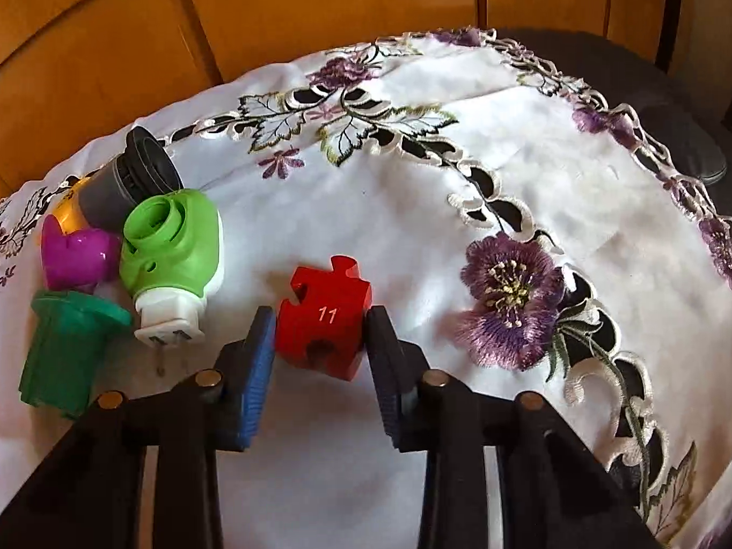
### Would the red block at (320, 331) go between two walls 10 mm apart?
no

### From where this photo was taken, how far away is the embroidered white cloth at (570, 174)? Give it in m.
0.151 m

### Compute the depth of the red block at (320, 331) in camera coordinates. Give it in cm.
11.1 cm

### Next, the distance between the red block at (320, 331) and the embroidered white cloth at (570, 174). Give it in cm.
16.5 cm

